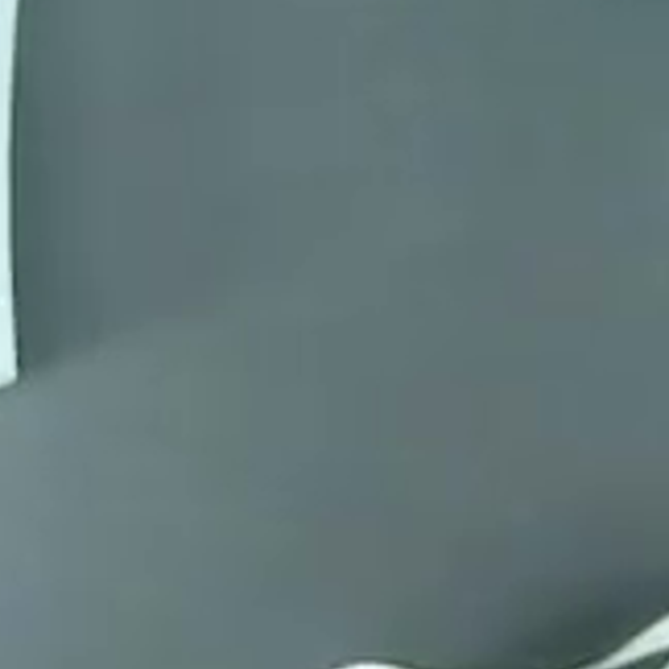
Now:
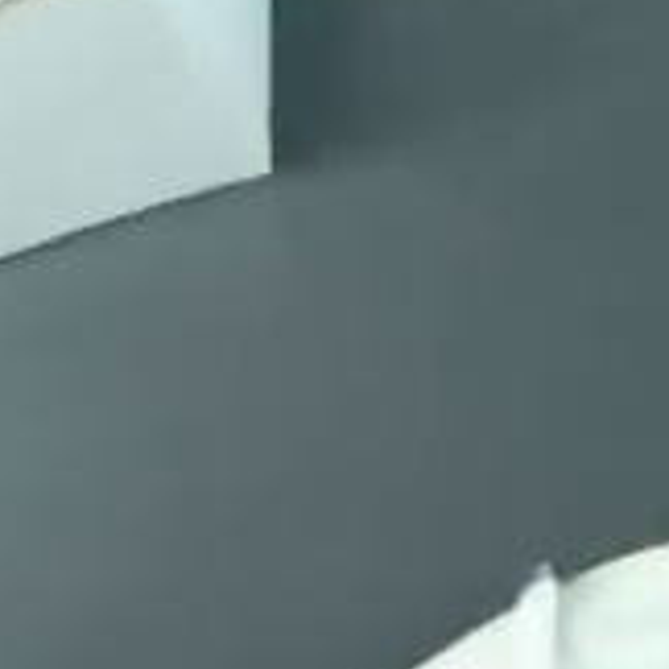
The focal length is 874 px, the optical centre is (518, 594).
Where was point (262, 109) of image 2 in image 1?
[5, 327]
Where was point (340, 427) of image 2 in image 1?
[88, 597]
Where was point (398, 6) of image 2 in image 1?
[109, 201]
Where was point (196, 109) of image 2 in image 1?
out of view
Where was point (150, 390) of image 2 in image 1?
out of view
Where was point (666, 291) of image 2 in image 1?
[332, 448]
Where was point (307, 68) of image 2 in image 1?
[41, 274]
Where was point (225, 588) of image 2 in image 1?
out of view
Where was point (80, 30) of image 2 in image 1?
out of view
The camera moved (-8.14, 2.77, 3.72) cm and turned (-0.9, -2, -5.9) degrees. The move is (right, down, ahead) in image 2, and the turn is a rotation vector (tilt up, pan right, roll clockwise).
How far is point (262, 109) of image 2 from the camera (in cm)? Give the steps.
Match in image 1: (5, 327)
Lens distortion: too large to triangulate
Depth ≈ 21.6 cm
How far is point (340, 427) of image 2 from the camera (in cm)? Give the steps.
Match in image 1: (88, 597)
Lens distortion: too large to triangulate
Depth ≈ 22.5 cm
